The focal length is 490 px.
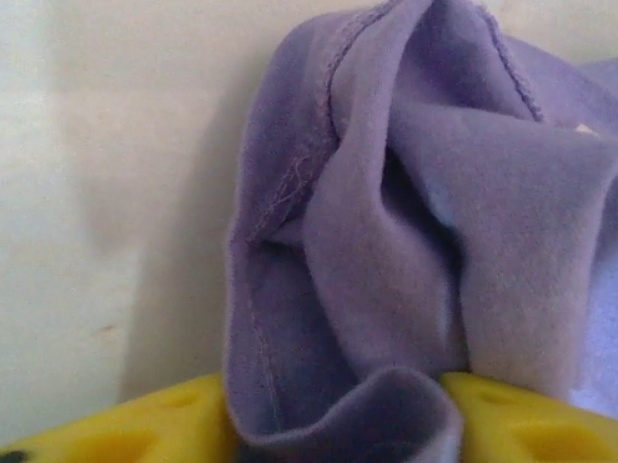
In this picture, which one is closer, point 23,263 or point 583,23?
point 23,263

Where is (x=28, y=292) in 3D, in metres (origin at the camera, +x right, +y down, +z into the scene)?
(-0.053, 0.012, 0.095)

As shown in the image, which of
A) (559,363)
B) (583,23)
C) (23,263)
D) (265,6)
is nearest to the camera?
(559,363)

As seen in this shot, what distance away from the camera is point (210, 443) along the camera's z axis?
0.07 m

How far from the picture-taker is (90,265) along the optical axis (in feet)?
0.33

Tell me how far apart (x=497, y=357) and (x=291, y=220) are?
44mm

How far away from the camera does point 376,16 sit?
8.0 centimetres

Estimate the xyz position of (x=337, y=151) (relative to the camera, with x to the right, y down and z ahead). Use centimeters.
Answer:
(0.5, -1.3, 8.0)

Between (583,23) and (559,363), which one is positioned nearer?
(559,363)

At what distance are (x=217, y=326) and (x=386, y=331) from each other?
0.148 ft

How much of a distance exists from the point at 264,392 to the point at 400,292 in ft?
0.10

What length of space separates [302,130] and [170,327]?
0.05 metres

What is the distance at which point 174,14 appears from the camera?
0.347 ft

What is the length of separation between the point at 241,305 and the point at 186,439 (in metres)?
0.03

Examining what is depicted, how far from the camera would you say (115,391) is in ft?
0.34

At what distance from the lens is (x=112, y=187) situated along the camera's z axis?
101 mm

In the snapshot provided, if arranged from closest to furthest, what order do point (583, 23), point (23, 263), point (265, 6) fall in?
point (23, 263) < point (265, 6) < point (583, 23)

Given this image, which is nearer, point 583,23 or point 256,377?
point 256,377

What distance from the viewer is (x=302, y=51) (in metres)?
0.09

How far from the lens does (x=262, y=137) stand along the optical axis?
0.294 ft

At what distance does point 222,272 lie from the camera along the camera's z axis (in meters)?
0.11

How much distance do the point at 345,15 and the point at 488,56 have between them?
2.7 cm

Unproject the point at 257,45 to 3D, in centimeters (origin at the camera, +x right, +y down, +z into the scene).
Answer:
(-1.2, -4.4, 11.5)
